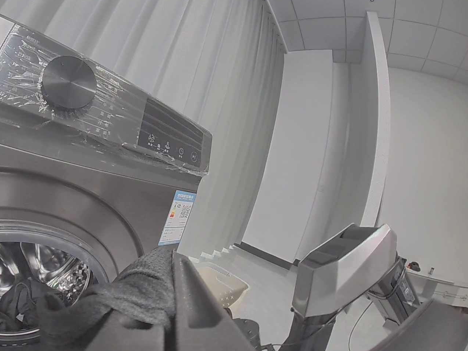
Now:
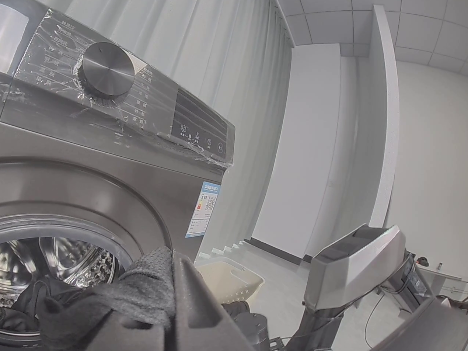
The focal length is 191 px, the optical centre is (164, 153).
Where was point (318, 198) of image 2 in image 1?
[308, 203]
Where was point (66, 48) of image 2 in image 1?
[29, 63]
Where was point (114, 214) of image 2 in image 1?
[84, 222]
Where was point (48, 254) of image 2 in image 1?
[31, 258]
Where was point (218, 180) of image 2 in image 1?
[193, 188]
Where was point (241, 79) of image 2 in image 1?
[232, 84]
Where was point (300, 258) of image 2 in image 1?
[290, 262]
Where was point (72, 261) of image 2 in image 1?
[55, 265]
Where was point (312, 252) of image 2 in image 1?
[301, 256]
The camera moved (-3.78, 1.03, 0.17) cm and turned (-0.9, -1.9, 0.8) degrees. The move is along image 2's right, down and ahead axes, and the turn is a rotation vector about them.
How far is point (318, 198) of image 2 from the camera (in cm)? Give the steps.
Same point in image 1: (308, 203)
Lens distortion: too large to triangulate
Depth by eye ≈ 187.1 cm
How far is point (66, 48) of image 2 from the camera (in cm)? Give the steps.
Same point in image 1: (29, 63)
Lens distortion: too large to triangulate
Depth by eye ≈ 16.2 cm
